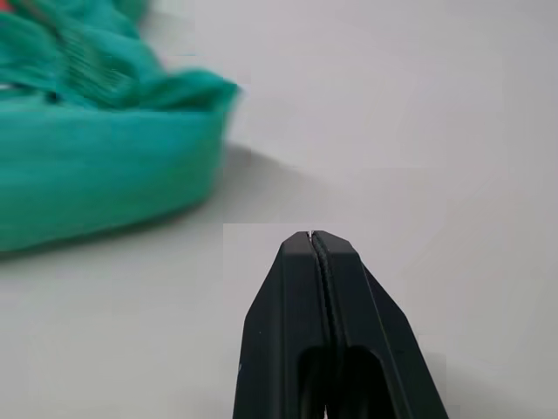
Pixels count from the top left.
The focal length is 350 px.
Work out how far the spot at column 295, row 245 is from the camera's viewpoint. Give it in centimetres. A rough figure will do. ~8 centimetres
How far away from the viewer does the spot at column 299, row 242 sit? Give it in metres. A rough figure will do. ~0.08 metres
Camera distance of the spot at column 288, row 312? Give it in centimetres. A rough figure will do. ~6 centimetres
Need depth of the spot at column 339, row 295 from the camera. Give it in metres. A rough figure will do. ~0.07 metres
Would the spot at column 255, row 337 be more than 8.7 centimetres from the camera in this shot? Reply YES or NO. NO
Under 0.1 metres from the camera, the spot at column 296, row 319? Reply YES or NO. YES
